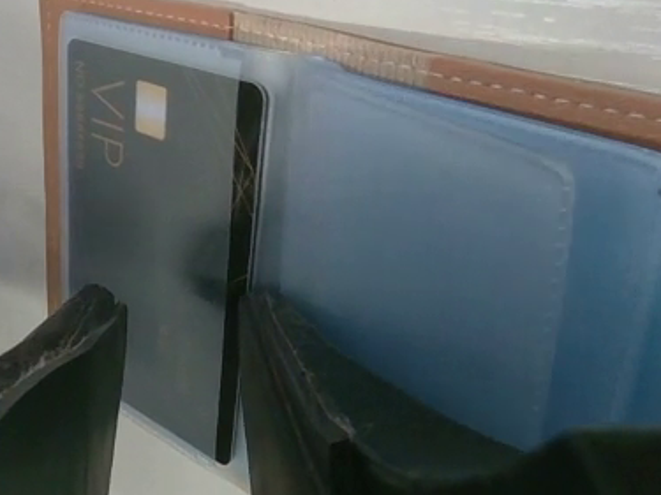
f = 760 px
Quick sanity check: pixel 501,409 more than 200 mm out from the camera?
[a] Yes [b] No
b
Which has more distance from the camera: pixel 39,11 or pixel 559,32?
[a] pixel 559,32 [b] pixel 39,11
b
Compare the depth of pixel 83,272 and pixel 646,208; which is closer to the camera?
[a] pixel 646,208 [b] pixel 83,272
a
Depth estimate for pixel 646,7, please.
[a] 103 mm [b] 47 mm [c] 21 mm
a
